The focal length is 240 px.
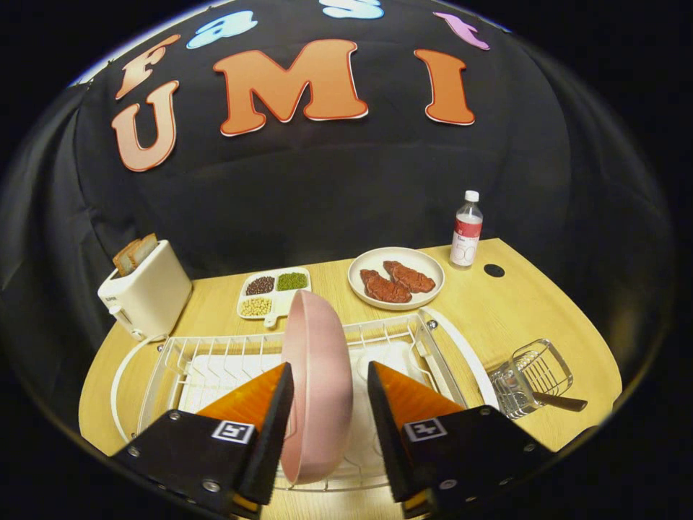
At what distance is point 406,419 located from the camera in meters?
0.073

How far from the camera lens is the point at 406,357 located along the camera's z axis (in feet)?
0.960

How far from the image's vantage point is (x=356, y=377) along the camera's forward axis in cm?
27.1

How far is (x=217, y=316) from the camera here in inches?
15.51

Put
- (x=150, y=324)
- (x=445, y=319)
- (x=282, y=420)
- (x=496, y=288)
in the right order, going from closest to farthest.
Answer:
(x=282, y=420) < (x=445, y=319) < (x=150, y=324) < (x=496, y=288)

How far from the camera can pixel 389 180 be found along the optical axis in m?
0.538

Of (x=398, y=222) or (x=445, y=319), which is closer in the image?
(x=445, y=319)

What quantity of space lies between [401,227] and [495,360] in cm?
43.9

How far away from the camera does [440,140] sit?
49.0 cm

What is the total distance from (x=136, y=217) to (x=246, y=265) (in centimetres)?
40.8

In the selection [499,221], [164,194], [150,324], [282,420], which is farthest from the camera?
[499,221]

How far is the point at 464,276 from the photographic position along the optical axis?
45.8 centimetres

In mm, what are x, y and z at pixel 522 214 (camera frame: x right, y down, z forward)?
(588, -181, 612)

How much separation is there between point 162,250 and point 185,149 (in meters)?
0.302

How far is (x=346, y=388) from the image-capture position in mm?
111

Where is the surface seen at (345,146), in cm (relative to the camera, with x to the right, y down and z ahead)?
(0.2, -29.6, 48.4)

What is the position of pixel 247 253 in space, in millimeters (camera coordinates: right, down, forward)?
(-266, -21, 603)

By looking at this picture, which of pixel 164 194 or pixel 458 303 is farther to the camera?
pixel 164 194

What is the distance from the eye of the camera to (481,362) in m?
0.269

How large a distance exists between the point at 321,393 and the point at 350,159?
1.733 feet

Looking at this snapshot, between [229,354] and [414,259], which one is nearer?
[229,354]

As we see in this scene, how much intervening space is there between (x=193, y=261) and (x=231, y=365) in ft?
1.500

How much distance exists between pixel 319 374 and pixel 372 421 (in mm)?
175
